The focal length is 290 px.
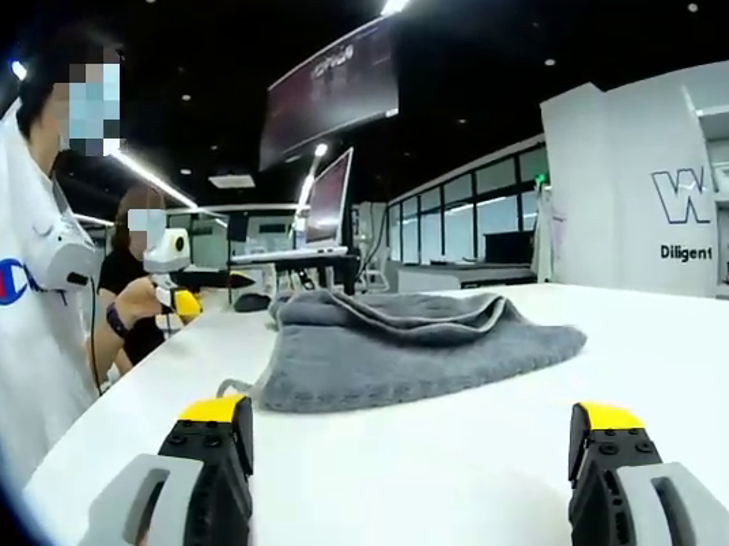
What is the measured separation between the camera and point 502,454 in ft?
0.404

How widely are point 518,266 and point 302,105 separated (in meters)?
2.403

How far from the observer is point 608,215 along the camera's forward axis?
1.773m

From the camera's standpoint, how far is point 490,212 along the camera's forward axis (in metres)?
4.198

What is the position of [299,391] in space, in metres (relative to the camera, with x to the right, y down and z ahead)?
(-0.050, 0.087, 0.197)

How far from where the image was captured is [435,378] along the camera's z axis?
0.711ft

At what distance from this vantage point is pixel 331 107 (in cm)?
68.6

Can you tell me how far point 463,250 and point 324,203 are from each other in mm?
4441

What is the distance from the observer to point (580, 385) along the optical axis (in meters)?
0.180

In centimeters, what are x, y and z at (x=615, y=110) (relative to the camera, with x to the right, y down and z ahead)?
(230.0, -160.0, 159.8)

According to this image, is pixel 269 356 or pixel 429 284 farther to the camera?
pixel 429 284

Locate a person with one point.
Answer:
[22, 275]

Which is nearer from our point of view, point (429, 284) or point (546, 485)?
point (546, 485)

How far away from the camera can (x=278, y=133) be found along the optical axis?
2.831 ft

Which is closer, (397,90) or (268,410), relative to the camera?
(268,410)

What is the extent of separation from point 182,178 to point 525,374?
610.3cm

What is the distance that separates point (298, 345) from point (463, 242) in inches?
192.61

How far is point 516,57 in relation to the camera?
1.715m
